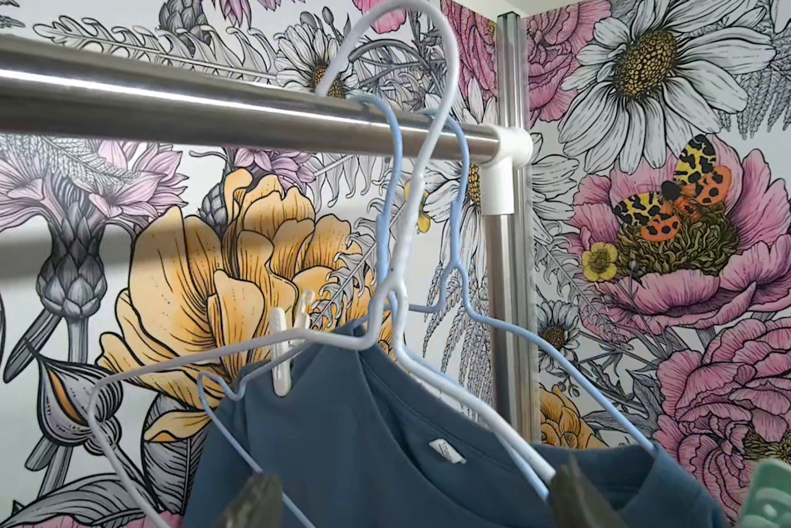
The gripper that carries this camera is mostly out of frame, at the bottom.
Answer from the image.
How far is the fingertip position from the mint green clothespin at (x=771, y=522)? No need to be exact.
129 millimetres
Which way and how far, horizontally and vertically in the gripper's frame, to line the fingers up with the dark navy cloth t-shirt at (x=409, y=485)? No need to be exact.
7 millimetres to the left / 158 millimetres down
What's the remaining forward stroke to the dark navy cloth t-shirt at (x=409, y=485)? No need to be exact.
119 millimetres
